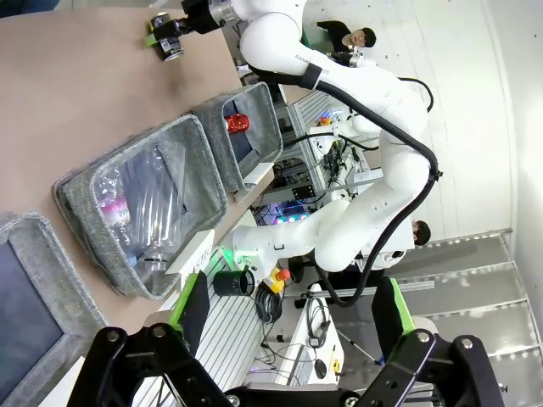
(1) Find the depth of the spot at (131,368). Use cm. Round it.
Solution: 9
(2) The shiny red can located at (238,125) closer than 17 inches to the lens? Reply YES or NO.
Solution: NO.
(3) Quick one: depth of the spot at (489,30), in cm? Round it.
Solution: 206
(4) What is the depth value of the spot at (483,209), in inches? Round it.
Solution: 117
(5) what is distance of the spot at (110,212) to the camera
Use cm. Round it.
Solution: 47
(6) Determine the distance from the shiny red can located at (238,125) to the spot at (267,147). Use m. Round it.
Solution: 0.16
